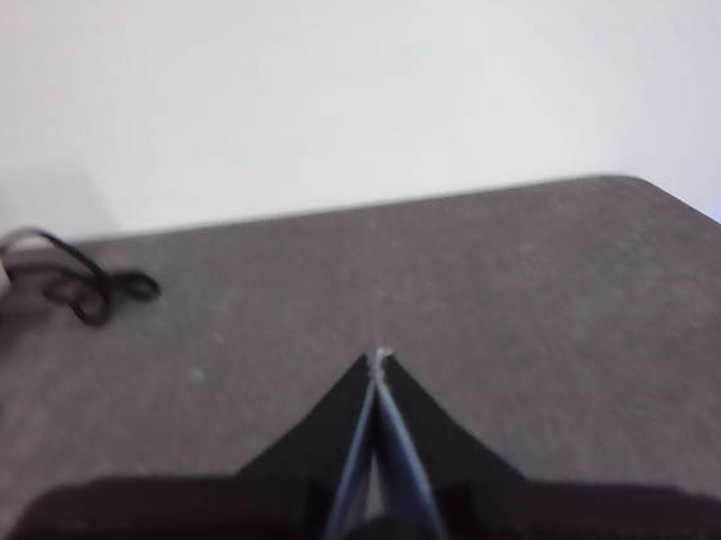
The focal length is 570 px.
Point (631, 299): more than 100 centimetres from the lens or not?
no
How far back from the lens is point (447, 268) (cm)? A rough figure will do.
60 centimetres
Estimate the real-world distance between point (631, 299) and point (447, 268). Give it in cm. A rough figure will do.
18 centimetres
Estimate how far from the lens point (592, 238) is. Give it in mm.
624 millimetres
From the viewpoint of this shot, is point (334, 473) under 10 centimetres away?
yes
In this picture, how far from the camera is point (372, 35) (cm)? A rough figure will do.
72 centimetres
